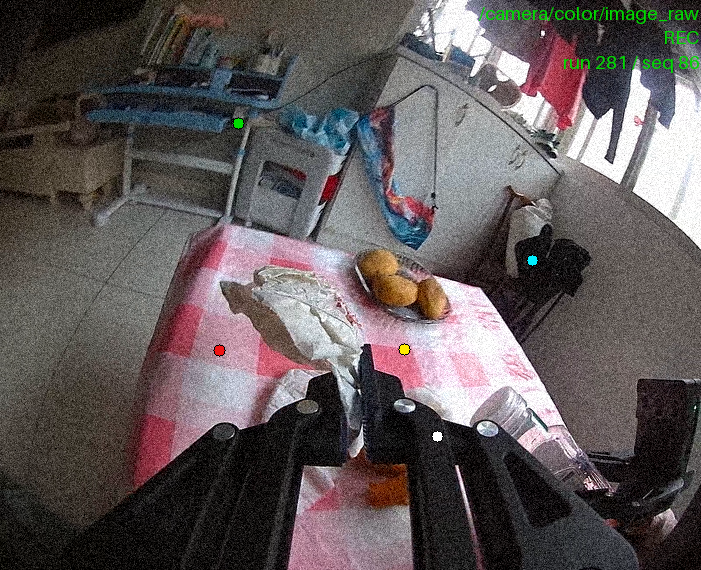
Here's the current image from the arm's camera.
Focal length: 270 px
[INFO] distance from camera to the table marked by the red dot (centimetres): 20.2
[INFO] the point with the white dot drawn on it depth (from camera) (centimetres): 6.3
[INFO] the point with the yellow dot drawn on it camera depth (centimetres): 29.6
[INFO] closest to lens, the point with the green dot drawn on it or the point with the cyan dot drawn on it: point with the green dot drawn on it
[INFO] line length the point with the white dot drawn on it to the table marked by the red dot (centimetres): 19.1
